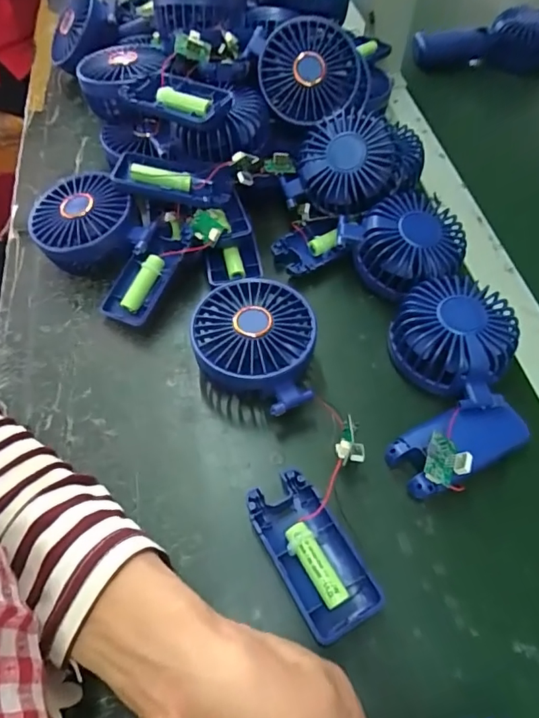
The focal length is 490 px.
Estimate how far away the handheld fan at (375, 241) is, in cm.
41.1
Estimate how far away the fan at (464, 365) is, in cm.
34.3
